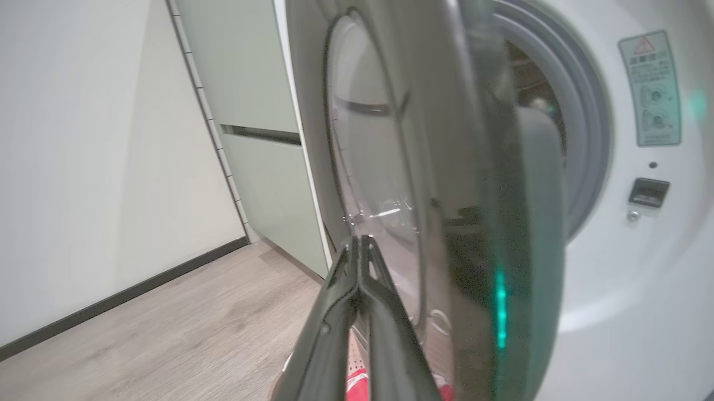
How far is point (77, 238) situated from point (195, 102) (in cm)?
58.5

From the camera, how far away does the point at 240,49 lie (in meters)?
0.629

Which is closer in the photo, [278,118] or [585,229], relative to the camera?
[585,229]

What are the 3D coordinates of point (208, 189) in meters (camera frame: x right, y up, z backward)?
(-0.583, 0.137, -1.057)

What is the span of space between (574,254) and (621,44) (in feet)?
0.637

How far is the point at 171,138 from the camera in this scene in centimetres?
92.3

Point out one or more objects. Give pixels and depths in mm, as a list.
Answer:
- grey drum seal (585, 138): 237 mm

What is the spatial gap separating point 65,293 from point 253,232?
2.133 ft

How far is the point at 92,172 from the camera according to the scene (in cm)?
81.3

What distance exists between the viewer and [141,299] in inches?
38.00

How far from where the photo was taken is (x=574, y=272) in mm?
291

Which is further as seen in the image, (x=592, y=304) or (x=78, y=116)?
(x=78, y=116)

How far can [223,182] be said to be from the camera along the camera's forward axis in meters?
1.085

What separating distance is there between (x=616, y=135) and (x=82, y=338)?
4.327 feet

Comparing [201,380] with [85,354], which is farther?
[85,354]

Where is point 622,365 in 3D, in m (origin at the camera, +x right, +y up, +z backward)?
(0.276, -0.148, -0.272)

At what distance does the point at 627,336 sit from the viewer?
0.258m

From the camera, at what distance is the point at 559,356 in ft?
1.058
